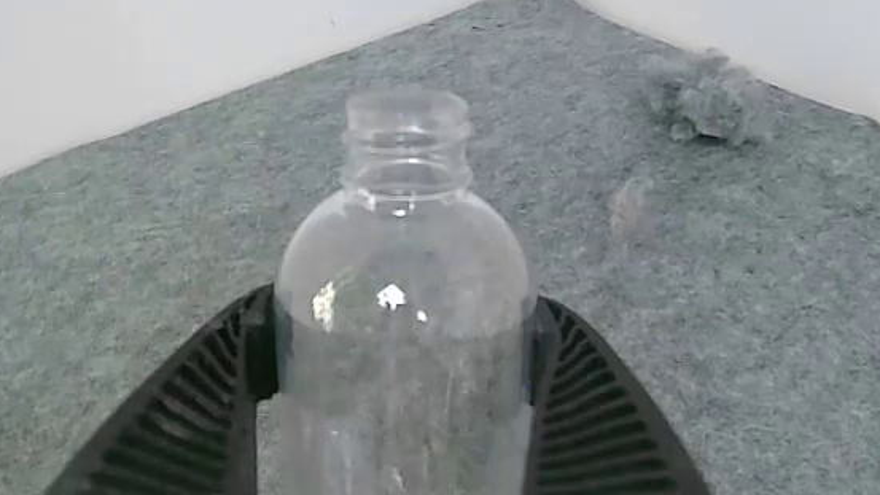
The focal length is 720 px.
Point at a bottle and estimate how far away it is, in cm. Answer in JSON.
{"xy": [404, 298], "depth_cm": 11.0}
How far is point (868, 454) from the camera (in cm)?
25.8
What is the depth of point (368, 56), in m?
0.547
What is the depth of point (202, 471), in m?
0.089
